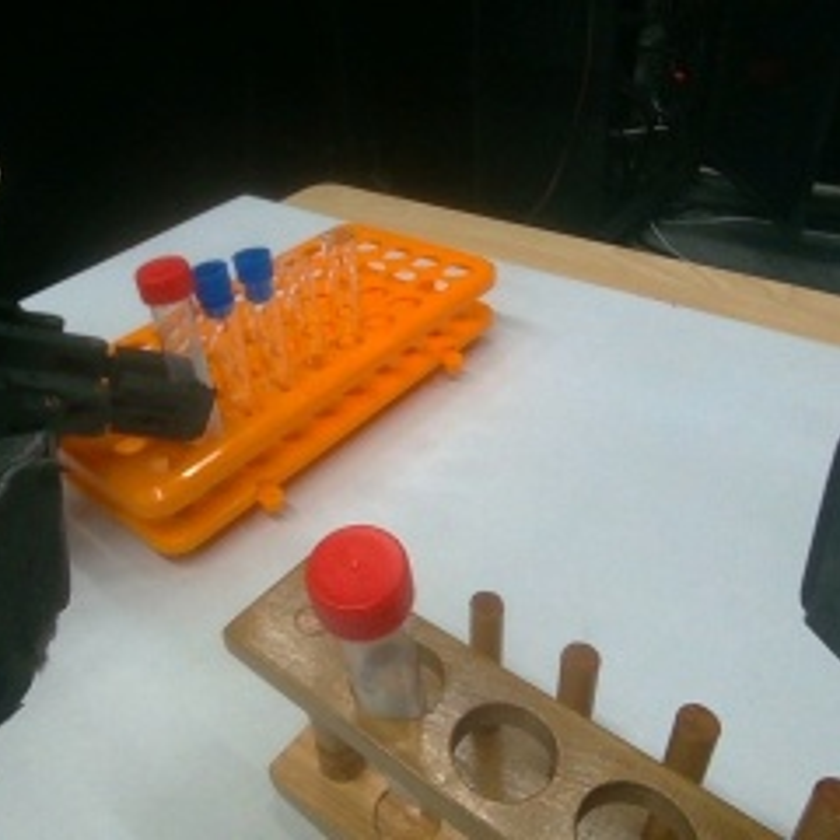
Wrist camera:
Input: Please tell me whether the red cap near x=358, y=582 or the orange rack is farther from the camera.
Output: the orange rack
Input: How wide do my fingers need to spread to hold the red cap near x=358, y=582 in cm?
Output: 2.0 cm
